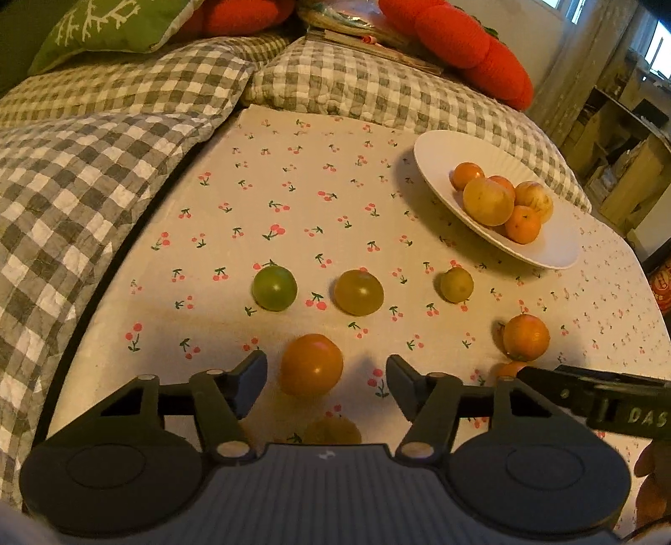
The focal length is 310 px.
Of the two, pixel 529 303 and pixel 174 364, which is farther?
pixel 529 303

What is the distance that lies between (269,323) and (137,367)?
0.09 metres

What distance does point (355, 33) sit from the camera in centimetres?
45.0

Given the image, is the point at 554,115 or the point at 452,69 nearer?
the point at 452,69

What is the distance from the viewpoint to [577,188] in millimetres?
399

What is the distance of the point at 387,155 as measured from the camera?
1.078 feet

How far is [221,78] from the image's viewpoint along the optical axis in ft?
0.91

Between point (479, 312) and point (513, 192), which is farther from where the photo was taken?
point (513, 192)

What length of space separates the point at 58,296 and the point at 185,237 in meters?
0.11

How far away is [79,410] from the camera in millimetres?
130

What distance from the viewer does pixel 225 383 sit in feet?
0.33

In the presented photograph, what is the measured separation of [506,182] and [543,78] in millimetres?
2349

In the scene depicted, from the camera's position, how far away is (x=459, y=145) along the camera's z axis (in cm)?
32.2

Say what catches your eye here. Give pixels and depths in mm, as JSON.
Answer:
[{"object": "small green round fruit", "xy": [274, 289], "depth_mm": 184}, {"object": "orange tomato-like fruit", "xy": [311, 364], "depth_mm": 151}, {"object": "yellow-green round fruit", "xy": [359, 292], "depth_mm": 192}]

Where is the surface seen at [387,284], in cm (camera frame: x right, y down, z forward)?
(4.5, -0.2, 22.6)

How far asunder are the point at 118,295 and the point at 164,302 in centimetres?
3.6

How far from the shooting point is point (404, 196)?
292 mm

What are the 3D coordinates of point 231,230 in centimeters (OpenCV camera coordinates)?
(-7.2, -4.3, 22.8)
